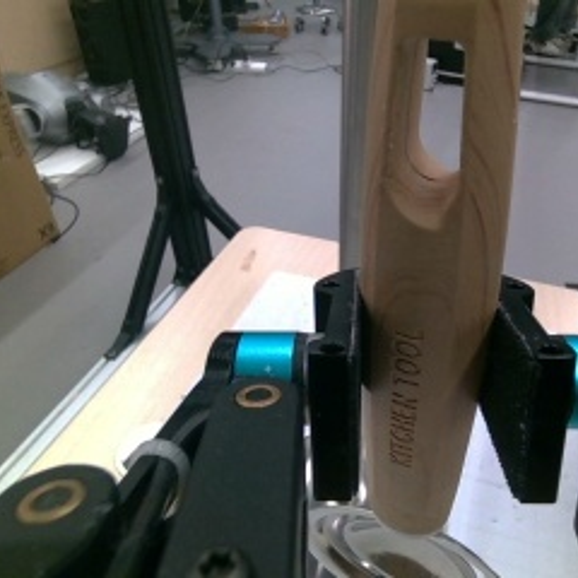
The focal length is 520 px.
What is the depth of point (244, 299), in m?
0.59
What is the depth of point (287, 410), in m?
0.07
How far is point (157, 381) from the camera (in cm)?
49.3
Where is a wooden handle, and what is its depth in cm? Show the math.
Location: (434, 232)
Opposite edges: (363, 259), (500, 270)
Span in the image = sqrt((500 - 363)^2 + (270 - 259)^2) = 137 px
Physical span ≈ 2.3 cm
Depth = focal length * physical span / span in the image = 520 * 2.3 / 137 = 8.7 cm
